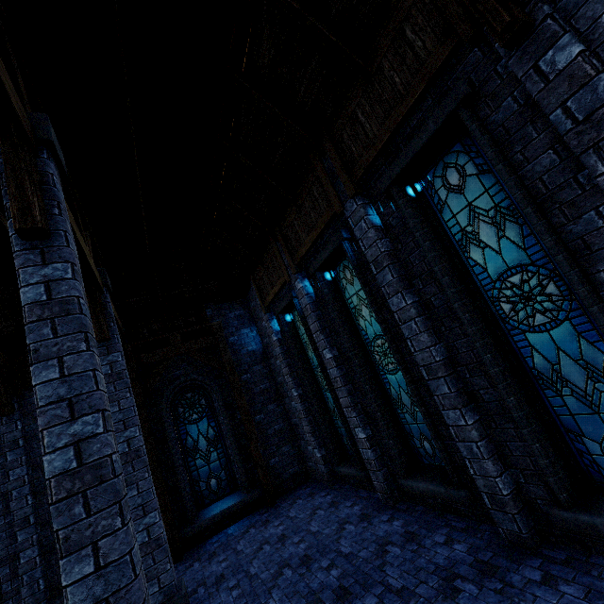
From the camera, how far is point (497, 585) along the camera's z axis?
3705 mm

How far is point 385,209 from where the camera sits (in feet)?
17.0

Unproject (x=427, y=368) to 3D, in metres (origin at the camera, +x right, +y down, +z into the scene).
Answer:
(2.00, 1.06, 4.80)

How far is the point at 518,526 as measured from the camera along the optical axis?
4.07 meters

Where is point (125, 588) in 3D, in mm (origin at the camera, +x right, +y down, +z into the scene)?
(-1443, 2336, 2463)

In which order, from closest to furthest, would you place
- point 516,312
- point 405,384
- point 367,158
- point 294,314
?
point 516,312 → point 367,158 → point 405,384 → point 294,314

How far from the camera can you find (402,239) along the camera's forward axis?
5.00 m

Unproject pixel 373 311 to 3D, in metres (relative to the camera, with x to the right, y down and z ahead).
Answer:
(1.38, 0.19, 5.86)

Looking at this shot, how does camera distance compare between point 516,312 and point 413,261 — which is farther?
point 413,261

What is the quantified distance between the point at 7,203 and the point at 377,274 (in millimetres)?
4980

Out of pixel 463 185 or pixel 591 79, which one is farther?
pixel 463 185

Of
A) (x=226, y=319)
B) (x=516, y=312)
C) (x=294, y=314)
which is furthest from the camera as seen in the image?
(x=226, y=319)

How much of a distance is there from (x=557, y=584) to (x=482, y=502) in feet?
4.55

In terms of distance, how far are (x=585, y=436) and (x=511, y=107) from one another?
3909 millimetres

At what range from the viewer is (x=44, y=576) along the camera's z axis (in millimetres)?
7465

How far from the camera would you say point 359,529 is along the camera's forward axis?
20.2 ft

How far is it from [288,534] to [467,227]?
768 centimetres

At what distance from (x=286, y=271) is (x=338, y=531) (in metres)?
6.12

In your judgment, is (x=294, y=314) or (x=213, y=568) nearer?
(x=213, y=568)

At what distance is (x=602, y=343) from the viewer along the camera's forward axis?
3.28 meters

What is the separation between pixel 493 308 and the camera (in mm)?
4211

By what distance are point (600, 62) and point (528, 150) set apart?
0.82 metres

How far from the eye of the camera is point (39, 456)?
825 cm
